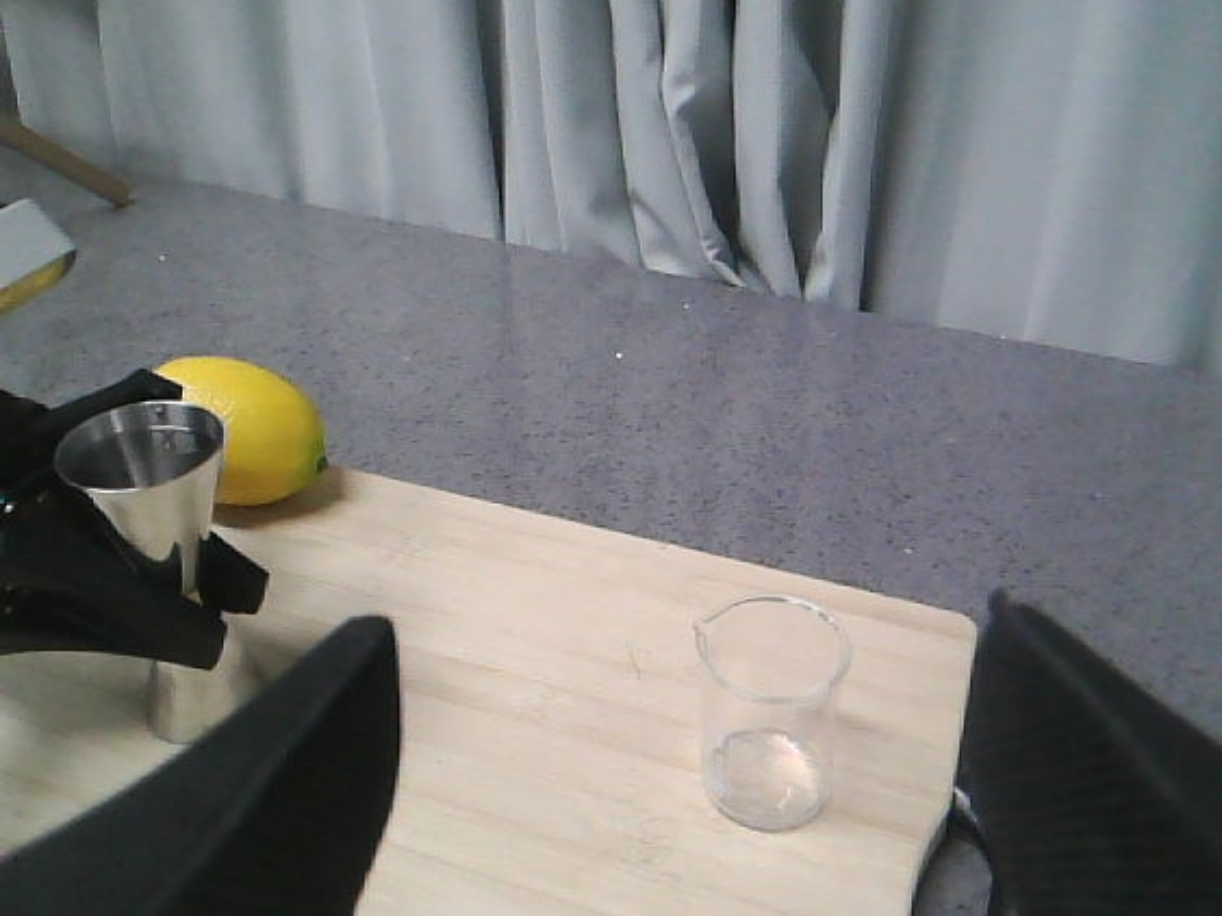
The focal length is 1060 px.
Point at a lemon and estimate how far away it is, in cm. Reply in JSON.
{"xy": [272, 420], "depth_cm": 45.9}
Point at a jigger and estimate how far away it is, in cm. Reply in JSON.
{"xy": [146, 461], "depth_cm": 34.7}
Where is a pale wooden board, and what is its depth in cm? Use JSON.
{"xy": [552, 815], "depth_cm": 34.7}
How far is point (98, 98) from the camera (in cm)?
91.1
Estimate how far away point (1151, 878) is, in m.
0.081
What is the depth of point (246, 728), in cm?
8.8
